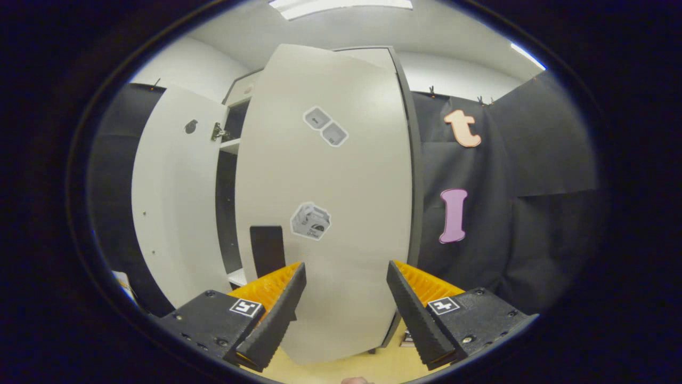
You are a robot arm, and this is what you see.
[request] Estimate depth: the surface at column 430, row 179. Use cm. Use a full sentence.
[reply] The z-distance from the camera to the surface at column 430, row 179 is 74.8 centimeters.
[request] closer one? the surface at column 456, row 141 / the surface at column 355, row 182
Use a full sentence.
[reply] Weighing the surface at column 456, row 141 against the surface at column 355, row 182 for camera distance, the nearer is the surface at column 355, row 182.
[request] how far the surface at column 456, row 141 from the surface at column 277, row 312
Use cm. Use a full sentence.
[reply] The distance from the surface at column 456, row 141 to the surface at column 277, row 312 is 102.2 centimeters.
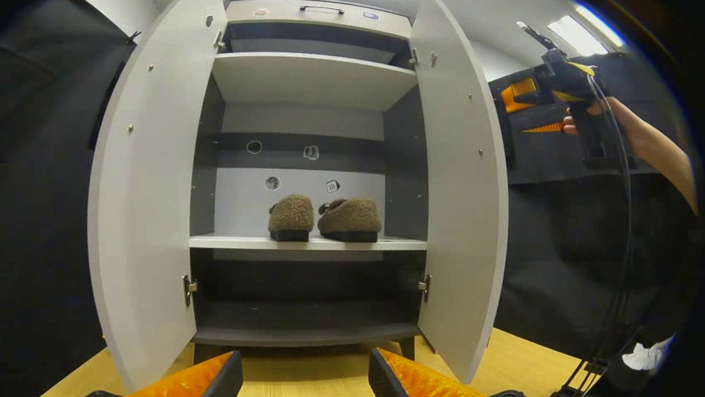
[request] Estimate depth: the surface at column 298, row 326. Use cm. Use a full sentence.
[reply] The z-distance from the camera to the surface at column 298, row 326 is 44.0 centimeters.
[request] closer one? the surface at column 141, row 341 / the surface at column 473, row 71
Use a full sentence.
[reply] Weighing the surface at column 141, row 341 against the surface at column 473, row 71 for camera distance, the nearer is the surface at column 141, row 341.
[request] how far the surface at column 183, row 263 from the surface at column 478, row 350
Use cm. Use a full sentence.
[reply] The distance from the surface at column 183, row 263 to the surface at column 478, row 350 is 45.1 centimeters.
